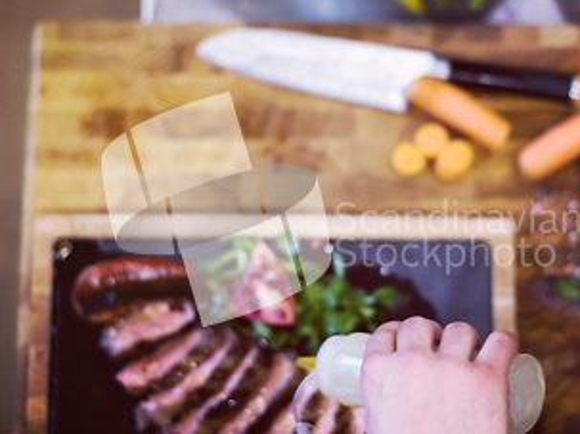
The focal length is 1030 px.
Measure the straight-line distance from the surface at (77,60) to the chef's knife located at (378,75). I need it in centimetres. 24.2
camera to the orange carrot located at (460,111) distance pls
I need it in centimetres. 81.5
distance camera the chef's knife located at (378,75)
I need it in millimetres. 817
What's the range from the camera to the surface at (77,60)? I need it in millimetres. 830
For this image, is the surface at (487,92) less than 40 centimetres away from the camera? No.
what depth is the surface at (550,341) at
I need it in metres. 0.827
